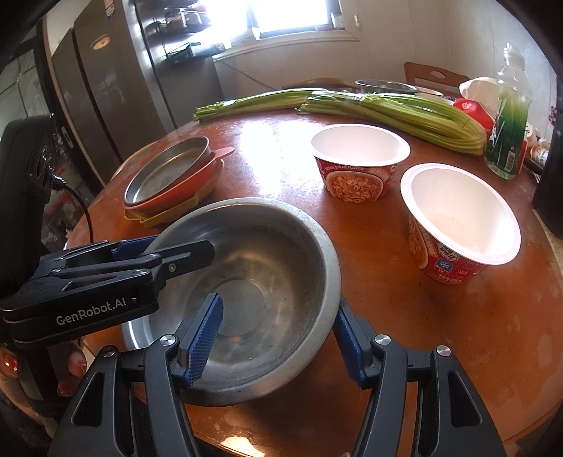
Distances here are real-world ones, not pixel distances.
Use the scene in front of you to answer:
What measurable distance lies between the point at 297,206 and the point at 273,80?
132.5 cm

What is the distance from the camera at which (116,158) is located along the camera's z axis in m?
1.015

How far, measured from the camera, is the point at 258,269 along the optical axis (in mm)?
162

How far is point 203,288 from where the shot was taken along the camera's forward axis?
0.159m

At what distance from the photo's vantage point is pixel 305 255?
0.140m

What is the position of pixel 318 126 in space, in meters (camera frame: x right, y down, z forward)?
(0.078, -0.219, 0.370)

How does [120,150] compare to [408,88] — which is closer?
[408,88]

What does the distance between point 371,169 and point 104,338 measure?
0.298 metres

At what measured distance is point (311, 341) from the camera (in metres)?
0.088

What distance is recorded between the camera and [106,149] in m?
0.972

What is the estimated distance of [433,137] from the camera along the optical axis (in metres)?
0.262

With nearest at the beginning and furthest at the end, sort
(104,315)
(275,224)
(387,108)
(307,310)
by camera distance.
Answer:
(104,315), (307,310), (275,224), (387,108)

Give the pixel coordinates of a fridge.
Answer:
[106,88]

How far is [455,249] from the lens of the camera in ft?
0.301

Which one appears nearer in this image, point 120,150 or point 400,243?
point 400,243

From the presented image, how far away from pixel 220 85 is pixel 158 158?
49.68 inches

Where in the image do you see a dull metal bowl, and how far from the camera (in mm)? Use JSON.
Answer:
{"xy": [267, 253], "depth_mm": 162}

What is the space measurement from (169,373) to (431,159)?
361 millimetres

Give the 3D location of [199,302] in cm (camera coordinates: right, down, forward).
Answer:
(-5.9, 4.6, 15.2)
